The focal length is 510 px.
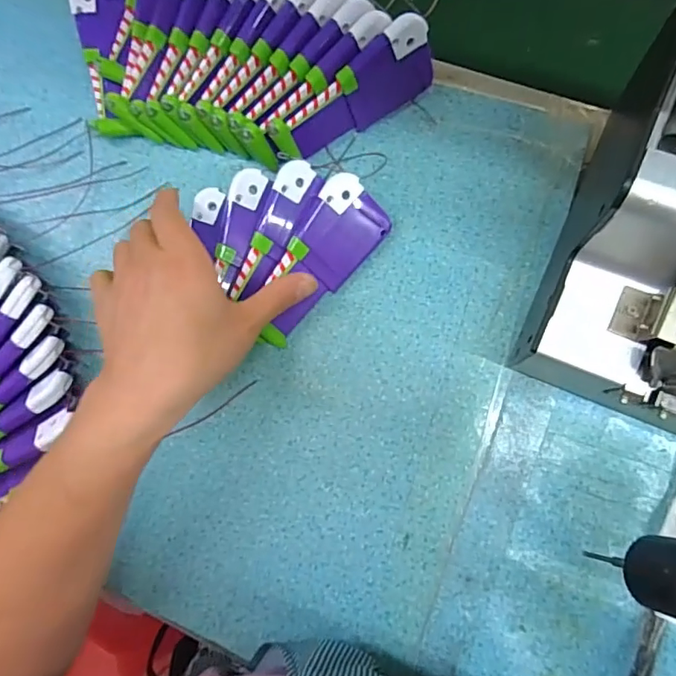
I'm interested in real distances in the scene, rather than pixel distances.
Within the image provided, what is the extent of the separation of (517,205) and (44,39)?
401 millimetres

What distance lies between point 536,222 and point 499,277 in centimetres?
4.5

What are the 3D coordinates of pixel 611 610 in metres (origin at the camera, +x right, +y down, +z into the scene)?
(0.168, 0.167, 0.302)

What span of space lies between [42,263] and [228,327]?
200 millimetres

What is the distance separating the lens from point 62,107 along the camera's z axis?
423 millimetres

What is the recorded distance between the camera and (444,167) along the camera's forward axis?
1.193 ft

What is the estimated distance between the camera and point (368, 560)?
332 millimetres

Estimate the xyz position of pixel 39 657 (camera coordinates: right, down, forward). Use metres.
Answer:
(-0.157, 0.168, 0.267)

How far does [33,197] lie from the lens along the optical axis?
0.413 m

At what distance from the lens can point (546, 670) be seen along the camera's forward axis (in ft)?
0.993

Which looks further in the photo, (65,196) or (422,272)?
(65,196)

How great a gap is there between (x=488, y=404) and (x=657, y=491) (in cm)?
11.4

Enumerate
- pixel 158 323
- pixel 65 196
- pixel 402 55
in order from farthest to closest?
pixel 65 196 → pixel 402 55 → pixel 158 323

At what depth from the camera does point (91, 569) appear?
0.912 feet

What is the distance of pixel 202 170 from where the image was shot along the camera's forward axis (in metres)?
0.395

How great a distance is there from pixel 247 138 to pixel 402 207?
115 millimetres

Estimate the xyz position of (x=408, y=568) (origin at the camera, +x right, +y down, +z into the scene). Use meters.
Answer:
(0.046, 0.151, 0.327)

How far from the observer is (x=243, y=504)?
1.154ft

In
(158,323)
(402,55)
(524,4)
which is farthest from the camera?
(524,4)

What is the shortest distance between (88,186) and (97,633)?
22.81 inches

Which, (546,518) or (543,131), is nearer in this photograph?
(546,518)

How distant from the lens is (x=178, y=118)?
1.188ft

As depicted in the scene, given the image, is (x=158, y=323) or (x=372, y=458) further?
(x=372, y=458)
